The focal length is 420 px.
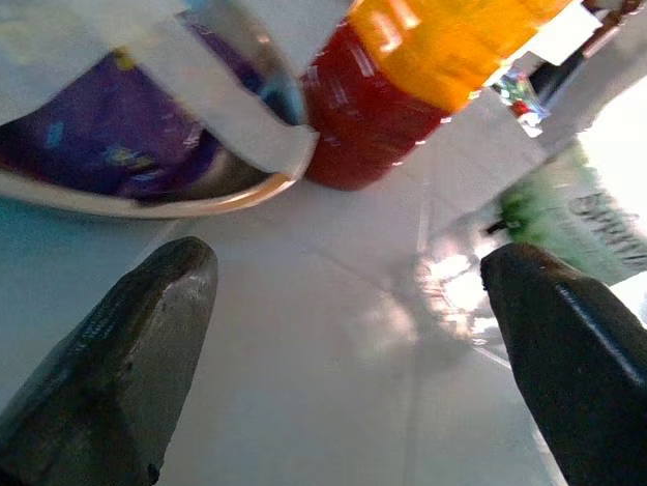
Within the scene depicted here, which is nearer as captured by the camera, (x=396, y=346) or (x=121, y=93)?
(x=121, y=93)

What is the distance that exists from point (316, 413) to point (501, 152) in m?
0.395

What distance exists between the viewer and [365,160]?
8.07 inches

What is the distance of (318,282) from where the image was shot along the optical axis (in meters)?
0.167

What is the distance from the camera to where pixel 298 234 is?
0.177 meters

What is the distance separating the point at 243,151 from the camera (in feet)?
0.478

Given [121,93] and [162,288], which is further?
[121,93]

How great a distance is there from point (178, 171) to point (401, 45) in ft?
0.330

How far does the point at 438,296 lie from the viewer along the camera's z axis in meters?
0.213

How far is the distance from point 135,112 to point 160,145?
0.038 ft

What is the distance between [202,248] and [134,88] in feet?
0.212

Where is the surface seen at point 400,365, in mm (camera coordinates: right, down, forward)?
(31, 49, 170)

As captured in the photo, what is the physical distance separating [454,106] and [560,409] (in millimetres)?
141

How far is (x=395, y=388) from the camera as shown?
0.160 meters

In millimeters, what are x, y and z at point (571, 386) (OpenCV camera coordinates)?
(41, 23, 69)

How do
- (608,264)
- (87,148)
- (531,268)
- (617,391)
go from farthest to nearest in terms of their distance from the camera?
(608,264)
(87,148)
(531,268)
(617,391)

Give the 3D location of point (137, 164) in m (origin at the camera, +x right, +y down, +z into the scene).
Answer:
(-0.053, -0.023, 0.120)

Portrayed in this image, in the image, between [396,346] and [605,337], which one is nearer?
[605,337]

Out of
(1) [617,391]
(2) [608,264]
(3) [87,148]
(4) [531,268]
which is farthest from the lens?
(2) [608,264]

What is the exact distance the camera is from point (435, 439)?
157 mm

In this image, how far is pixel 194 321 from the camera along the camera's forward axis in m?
0.083

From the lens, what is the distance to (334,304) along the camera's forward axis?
0.166 meters

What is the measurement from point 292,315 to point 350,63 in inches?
4.36
